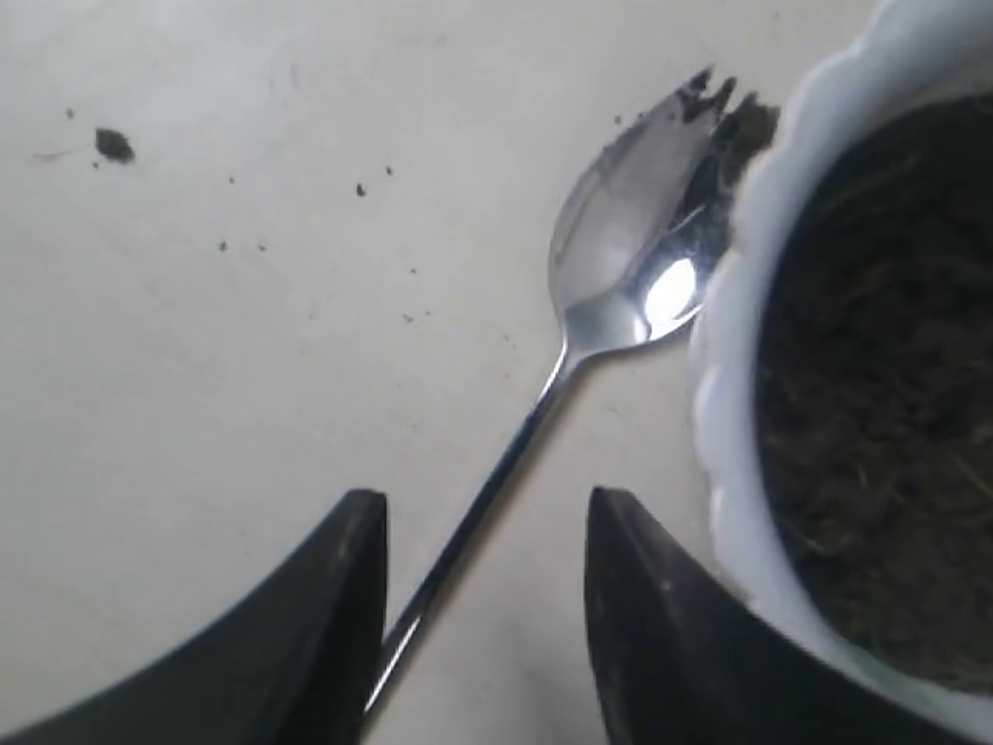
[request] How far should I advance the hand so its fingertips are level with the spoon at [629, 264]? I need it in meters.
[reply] 0.062 meters
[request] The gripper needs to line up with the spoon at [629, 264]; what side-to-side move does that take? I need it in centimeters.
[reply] right by 3.1 centimeters
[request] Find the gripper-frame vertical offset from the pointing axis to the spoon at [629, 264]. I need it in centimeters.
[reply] up by 2.9 centimeters
